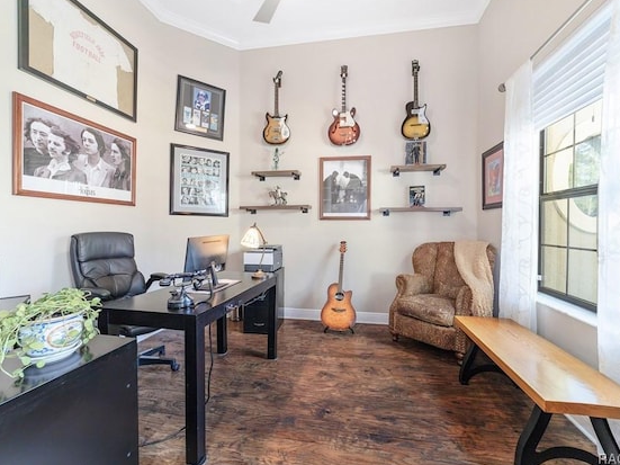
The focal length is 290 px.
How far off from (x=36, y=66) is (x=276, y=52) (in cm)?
233

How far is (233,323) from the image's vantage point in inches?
128

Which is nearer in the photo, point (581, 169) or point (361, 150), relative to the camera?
point (581, 169)

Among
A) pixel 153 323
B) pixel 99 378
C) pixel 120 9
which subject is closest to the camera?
pixel 99 378

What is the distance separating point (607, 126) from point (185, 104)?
3.43 m

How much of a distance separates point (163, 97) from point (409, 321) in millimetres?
3261

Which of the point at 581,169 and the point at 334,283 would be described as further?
the point at 334,283

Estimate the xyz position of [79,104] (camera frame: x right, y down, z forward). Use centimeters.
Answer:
(-174, -97, 230)

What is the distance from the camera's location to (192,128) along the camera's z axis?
326cm

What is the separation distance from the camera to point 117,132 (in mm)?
2609

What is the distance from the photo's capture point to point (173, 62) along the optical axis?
10.3 ft

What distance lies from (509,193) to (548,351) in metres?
1.12

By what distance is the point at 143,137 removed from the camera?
9.48ft

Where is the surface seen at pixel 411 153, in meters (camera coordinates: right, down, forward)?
(1.11, -0.86, 3.16)

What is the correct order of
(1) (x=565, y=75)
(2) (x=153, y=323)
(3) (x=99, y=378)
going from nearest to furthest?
(3) (x=99, y=378) → (2) (x=153, y=323) → (1) (x=565, y=75)

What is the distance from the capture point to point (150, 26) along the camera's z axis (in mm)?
2943

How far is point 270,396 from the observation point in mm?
1880

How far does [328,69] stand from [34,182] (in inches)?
115

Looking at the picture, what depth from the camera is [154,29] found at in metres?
3.00

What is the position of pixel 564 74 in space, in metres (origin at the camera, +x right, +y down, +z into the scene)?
(1.55, -0.96, 1.72)

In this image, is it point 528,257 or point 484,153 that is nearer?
point 528,257

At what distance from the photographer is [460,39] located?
121 inches

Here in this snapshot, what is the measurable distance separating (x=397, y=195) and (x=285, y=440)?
2.56 m
